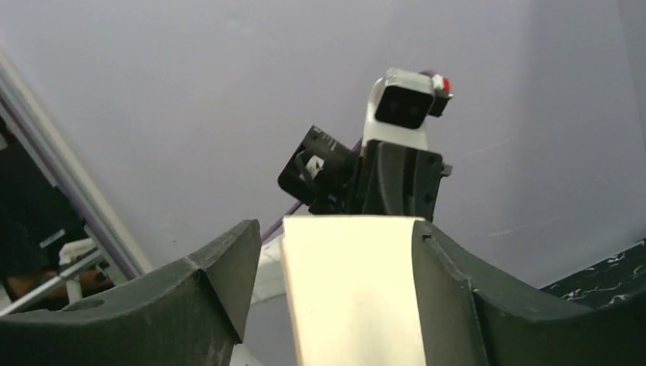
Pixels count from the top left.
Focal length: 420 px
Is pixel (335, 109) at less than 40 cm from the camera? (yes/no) no
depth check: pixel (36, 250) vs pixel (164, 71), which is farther Looks like pixel (36, 250).
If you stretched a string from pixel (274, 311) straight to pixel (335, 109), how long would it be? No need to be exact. Looks like 44 cm.
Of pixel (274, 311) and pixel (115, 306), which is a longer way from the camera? I'd go with pixel (274, 311).
